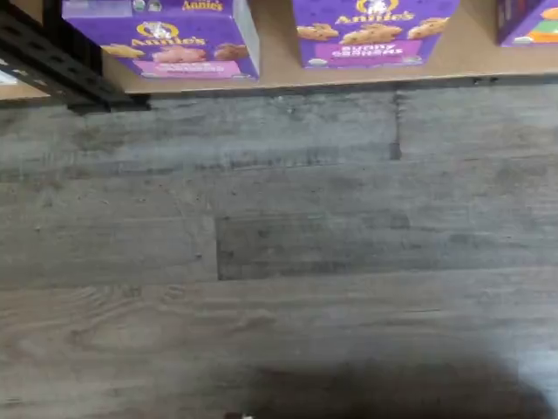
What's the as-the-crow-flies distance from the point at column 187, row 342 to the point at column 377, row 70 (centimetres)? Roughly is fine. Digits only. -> 41
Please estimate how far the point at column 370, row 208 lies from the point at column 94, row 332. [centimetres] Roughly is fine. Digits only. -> 39
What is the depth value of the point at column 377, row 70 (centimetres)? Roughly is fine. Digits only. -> 60
